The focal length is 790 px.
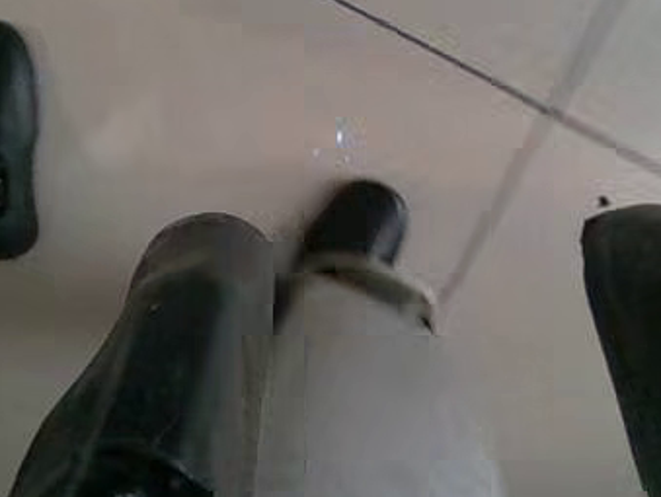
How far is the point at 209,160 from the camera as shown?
0.598 metres

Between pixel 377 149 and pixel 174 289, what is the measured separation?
20.47 inches

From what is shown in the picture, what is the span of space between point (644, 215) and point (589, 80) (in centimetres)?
49.7

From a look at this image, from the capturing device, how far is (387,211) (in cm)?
57.6

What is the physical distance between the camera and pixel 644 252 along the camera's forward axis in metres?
0.089

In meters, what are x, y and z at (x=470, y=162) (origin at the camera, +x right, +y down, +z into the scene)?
(0.103, -0.063, 0.576)

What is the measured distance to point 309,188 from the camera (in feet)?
1.963

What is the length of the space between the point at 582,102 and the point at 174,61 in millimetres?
301

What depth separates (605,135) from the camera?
22.31 inches

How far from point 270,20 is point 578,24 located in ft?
0.724

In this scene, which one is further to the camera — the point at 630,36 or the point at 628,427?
the point at 630,36

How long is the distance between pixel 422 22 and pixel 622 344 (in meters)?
0.494

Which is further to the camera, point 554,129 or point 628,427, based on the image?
point 554,129

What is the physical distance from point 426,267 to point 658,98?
0.681 ft

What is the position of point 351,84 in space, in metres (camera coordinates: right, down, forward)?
(0.016, -0.122, 0.576)

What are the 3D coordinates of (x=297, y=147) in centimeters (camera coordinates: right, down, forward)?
(-2.5, -7.8, 59.3)

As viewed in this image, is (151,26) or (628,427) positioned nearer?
(628,427)

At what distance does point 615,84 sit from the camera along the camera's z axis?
1.828 feet

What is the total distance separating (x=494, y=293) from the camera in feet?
1.990

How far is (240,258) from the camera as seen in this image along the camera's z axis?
86mm

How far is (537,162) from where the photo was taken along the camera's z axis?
0.573 meters
